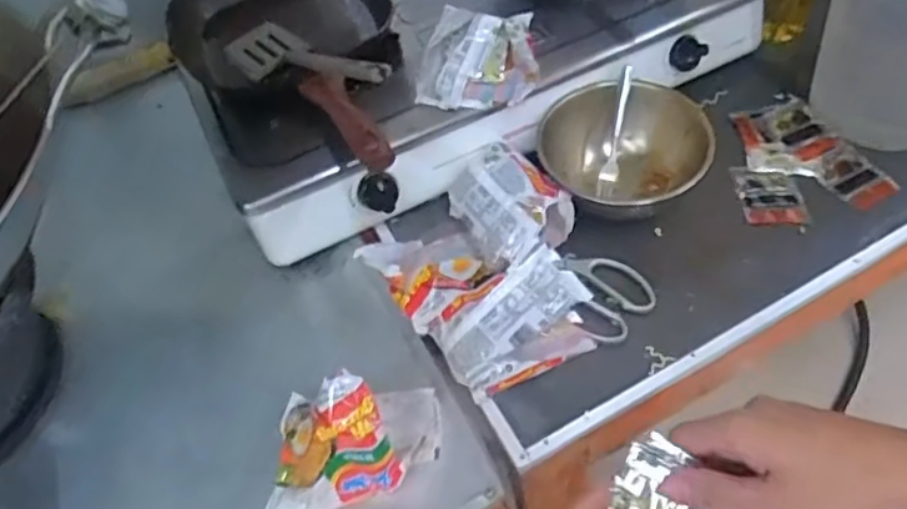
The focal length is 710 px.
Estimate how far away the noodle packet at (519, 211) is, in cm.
78.8
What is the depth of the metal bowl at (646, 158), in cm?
82.2
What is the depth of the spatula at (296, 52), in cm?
74.9
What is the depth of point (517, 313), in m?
0.672
